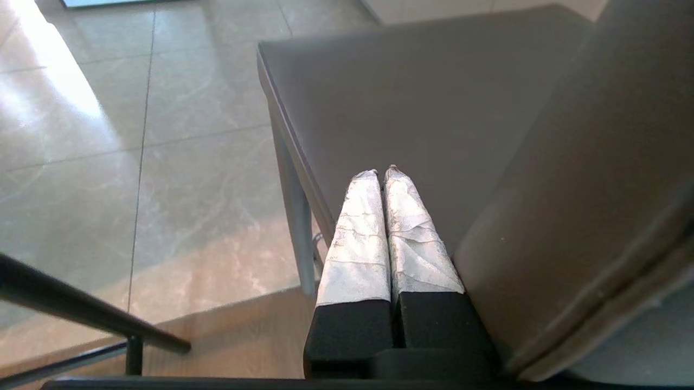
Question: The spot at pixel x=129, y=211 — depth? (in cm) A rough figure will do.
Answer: 98 cm

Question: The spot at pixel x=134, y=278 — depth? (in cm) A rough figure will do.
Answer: 85 cm

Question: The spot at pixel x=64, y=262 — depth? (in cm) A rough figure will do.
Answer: 87 cm

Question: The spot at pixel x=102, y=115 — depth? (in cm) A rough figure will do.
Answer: 126 cm

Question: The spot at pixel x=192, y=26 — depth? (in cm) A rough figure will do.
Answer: 172 cm

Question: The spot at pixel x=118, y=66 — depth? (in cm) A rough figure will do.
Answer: 148 cm

